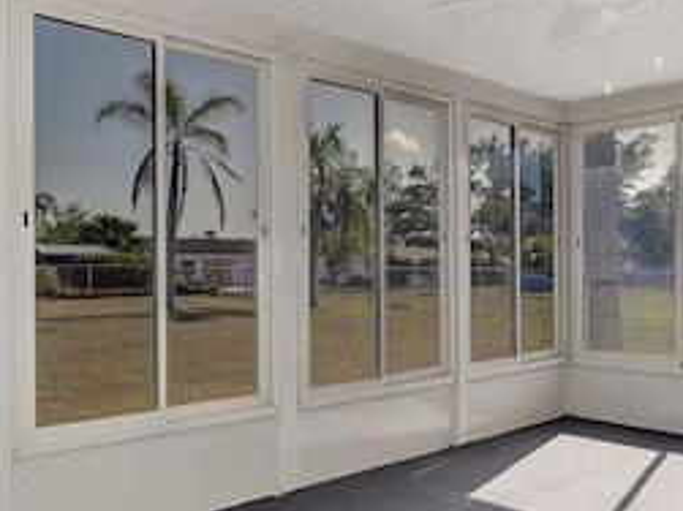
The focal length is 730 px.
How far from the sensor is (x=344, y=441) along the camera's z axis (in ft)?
15.5

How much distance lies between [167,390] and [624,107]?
450 cm

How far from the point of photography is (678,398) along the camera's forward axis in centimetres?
591

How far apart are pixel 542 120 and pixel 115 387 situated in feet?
14.0

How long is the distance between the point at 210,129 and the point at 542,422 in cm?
385

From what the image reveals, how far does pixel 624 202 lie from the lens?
632 centimetres

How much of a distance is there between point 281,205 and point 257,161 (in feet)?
0.97

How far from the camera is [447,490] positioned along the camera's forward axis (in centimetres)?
444

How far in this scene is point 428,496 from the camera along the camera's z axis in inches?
171

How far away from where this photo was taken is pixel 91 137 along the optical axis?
3.68m

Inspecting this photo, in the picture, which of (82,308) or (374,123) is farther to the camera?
(374,123)

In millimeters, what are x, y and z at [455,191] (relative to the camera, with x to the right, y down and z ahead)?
(829, -475, 5519)

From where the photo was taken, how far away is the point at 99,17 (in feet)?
11.9

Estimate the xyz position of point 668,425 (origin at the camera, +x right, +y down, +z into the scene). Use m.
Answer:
(2.56, 1.34, 5.96)

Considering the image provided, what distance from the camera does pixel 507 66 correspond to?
5.37 meters

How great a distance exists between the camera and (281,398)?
14.2 feet

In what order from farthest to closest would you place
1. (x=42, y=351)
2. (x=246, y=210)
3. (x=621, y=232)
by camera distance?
(x=621, y=232)
(x=246, y=210)
(x=42, y=351)

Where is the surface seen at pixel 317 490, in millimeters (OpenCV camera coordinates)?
(-162, 1421, 4412)

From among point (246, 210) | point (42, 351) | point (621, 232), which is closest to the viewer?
point (42, 351)

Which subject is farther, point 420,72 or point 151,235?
point 420,72

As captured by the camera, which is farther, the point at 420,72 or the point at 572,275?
the point at 572,275

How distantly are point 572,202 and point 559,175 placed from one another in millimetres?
267

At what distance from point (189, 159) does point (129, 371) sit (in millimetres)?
1229
